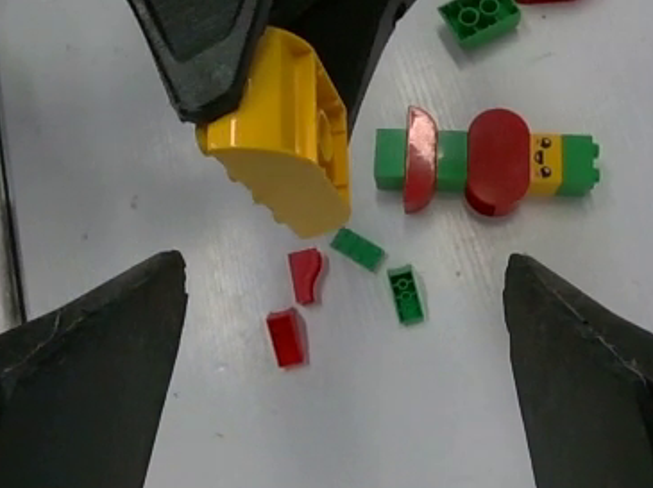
Prompt: Is the gripper going to be short of the red lego at (287, 328) even after moving 70 mm in the direction it points? (yes/no)
Response: yes

Prompt: Is the gripper going to be short of the green brick at (485, 15) even after moving 160 mm in the direction it points? (yes/no)
Response: yes

Prompt: Is the gripper going to be short of the yellow lego at (283, 145) even after moving 8 mm in the direction it points? (yes/no)
Response: yes

Prompt: is the green brick at (485, 15) on the gripper's right side
(yes/no)
Response: yes

Prompt: You're trying to reach the yellow lego at (283, 145). Move left or right?
Response: left

